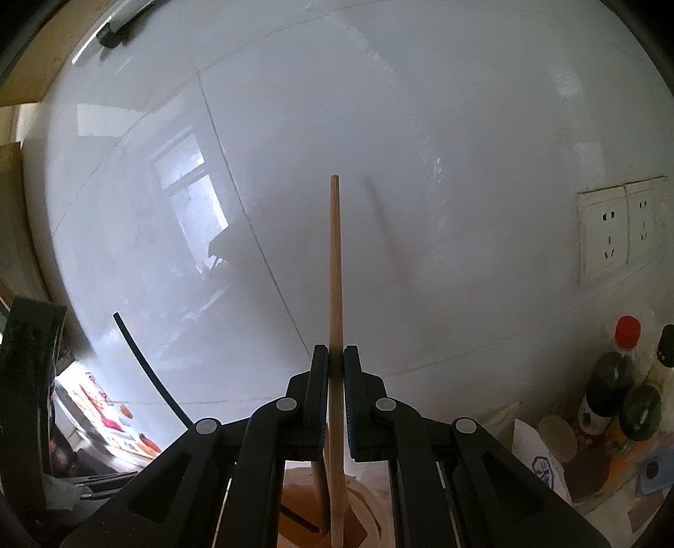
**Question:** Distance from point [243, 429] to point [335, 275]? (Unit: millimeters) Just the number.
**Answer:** 85

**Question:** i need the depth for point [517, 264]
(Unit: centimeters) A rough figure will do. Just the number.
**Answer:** 18

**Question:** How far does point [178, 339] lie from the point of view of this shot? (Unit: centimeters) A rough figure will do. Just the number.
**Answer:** 24

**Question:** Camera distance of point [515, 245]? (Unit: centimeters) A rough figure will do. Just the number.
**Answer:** 17

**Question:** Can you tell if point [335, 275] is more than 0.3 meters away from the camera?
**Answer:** nope

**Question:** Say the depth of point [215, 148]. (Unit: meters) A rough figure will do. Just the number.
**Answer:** 0.18

